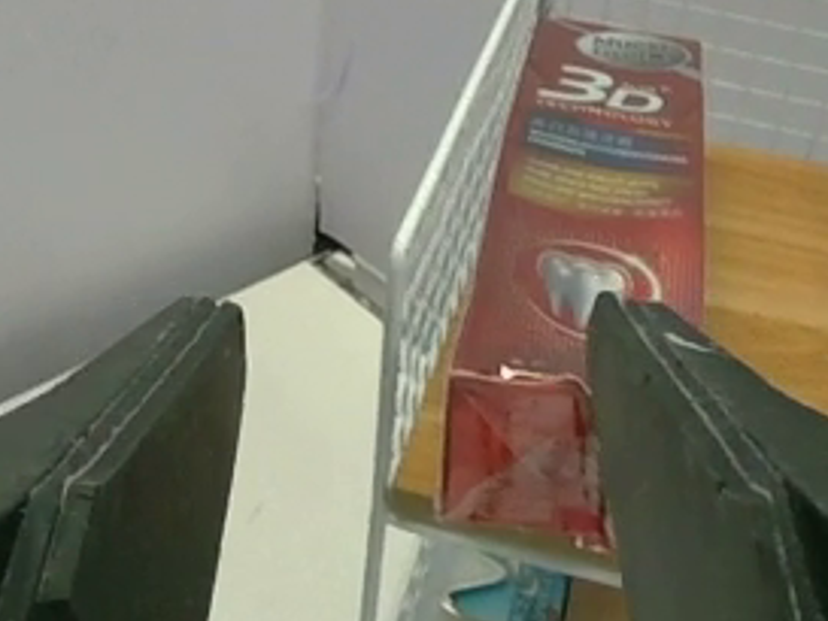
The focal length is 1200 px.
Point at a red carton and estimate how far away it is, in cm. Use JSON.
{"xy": [599, 174], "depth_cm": 31.3}
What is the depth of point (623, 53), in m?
0.378
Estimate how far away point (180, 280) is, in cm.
97.5
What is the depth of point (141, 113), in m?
0.864
